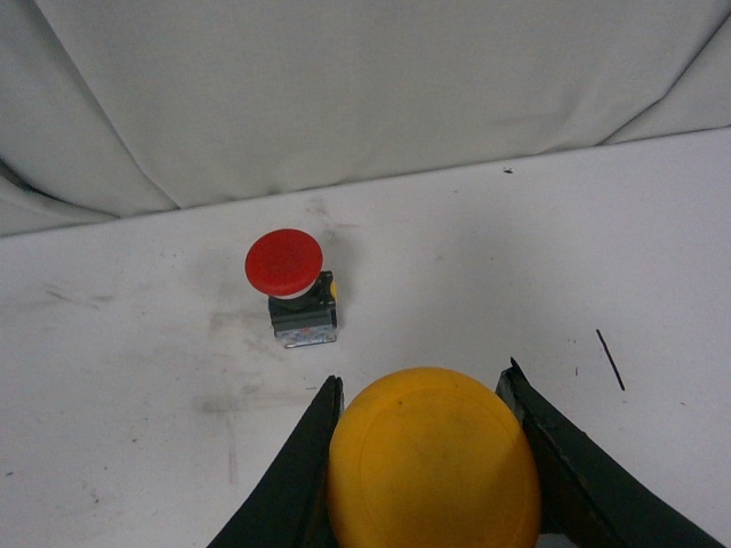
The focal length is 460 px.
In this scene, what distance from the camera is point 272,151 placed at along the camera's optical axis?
287 millimetres

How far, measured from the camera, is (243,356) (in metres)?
0.277

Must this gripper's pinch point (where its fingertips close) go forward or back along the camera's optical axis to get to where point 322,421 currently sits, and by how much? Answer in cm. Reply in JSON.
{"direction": "back", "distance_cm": 2.0}

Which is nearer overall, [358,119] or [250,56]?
[250,56]

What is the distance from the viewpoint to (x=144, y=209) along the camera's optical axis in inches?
12.91

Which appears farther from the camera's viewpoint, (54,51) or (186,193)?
(186,193)

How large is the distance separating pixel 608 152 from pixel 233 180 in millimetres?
280

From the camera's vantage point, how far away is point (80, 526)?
0.234 meters

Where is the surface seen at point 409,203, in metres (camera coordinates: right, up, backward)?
(0.031, 0.055, -0.331)

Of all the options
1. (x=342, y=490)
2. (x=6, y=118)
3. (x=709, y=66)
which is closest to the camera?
(x=342, y=490)

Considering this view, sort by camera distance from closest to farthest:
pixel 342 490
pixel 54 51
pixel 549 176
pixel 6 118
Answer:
pixel 342 490
pixel 54 51
pixel 6 118
pixel 549 176

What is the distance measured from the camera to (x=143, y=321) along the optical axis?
0.294 m

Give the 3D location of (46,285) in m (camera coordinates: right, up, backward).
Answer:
(-0.223, -0.005, -0.314)

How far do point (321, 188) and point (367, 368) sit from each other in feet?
0.472

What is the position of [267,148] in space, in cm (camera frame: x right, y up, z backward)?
(-6.2, 8.2, -28.4)

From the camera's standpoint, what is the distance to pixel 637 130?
0.330 metres

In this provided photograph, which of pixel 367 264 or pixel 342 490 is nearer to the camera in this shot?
pixel 342 490

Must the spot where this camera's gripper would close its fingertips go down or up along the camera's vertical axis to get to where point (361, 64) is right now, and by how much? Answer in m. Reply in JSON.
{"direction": "up", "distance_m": 0.135}

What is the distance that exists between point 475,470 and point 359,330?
0.688ft

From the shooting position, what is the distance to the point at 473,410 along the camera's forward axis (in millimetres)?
78

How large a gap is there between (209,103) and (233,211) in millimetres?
105

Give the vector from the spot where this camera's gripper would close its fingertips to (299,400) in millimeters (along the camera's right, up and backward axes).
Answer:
(-46, -47, -161)

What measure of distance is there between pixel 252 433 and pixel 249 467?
1.8cm

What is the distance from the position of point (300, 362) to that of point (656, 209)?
0.872 ft

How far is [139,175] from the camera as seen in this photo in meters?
0.289

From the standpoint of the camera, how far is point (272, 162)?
299 millimetres

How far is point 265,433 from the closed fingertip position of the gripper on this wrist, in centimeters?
17.7
